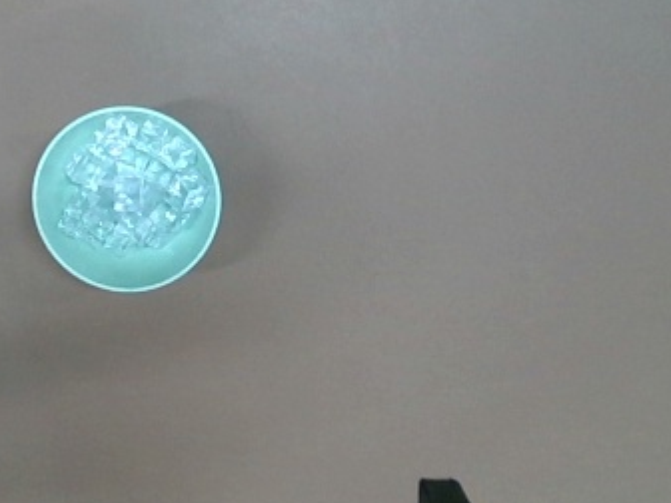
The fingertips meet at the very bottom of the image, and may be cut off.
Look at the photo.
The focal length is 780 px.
The camera sees the ice at a depth of 58.3 centimeters.
The ice is positioned to the gripper's left.
